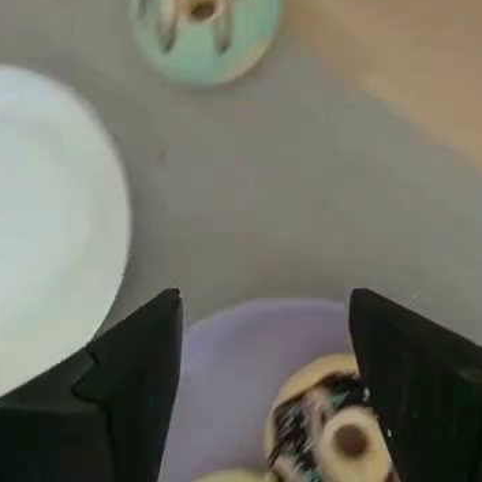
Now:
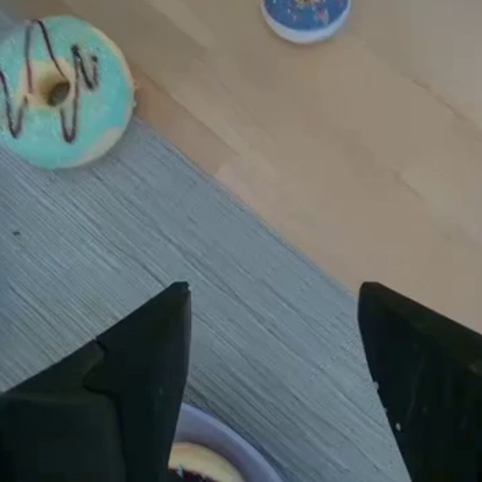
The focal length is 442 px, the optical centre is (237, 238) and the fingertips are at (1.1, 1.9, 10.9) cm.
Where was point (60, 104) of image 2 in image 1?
[208, 18]
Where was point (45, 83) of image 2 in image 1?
[190, 1]
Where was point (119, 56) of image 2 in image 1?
out of view
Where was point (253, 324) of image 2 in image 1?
[405, 225]
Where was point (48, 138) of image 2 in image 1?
[200, 49]
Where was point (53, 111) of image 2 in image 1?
[203, 23]
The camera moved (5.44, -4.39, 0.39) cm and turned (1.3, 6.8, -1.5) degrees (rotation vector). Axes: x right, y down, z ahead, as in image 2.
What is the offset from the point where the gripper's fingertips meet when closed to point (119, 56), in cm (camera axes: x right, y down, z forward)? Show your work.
Match in image 1: out of view, so can't triangulate
Depth by eye ≈ 23.4 cm
Right of the camera = (x − centre x) × depth / focal length = (119 − 237) × 23.4 / 442 = -6.2 cm
Down from the camera = (y − centre y) × depth / focal length = (56 − 238) × 23.4 / 442 = -9.6 cm
From the fingertips = (right, down, depth) − fingertips = (-6.2, -9.6, 23.4) − (1.1, 1.9, 10.9) = (-7.3, -11.5, 12.5) cm
Between the fingers? no
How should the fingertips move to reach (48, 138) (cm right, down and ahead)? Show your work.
Match in image 1: (200, 49)
Lens distortion: small
With the camera's turn undone = (200, 49) rotated by (-1.3, -6.8, 1.5) degrees = (152, 56)
Disparity in x = 152 − 48 = 104 px
Pixels from centre = 152 − 237 = -85 px
Depth = (focal length × move right − pixels from centre × move ahead) / disparity = (442 × 5.44 − (-85) × 0.39) / 104 = (2404.48 − (-33.15)) / 104 = 2437.63 / 104 = 23.4 cm
Right of the camera = (x − centre x) × depth / focal length = (48 − 237) × 23.4 / 442 = -10.0 cm
Down from the camera = (y − centre y) × depth / focal length = (138 − 238) × 23.4 / 442 = -5.3 cm
From the fingertips = (right, down, depth) − fingertips = (-10.0, -5.3, 23.4) − (1.1, 1.9, 10.9) = (-11.1, -7.2, 12.5) cm
Between the fingers? no
